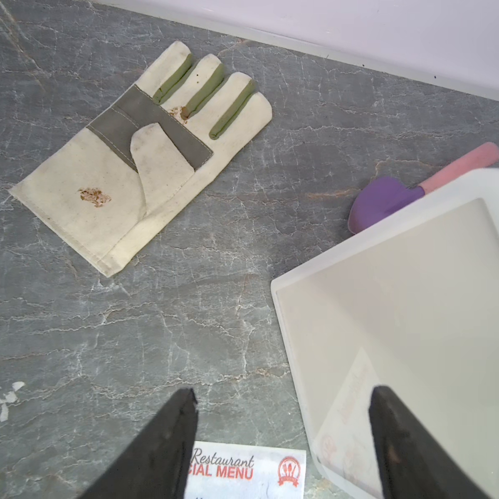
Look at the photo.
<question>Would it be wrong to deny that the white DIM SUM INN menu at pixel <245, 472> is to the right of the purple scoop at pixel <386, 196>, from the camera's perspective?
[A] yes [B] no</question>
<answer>[B] no</answer>
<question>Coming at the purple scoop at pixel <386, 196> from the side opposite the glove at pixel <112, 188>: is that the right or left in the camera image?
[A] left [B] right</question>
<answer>[B] right</answer>
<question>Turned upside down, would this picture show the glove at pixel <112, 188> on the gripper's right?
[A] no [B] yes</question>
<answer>[B] yes</answer>
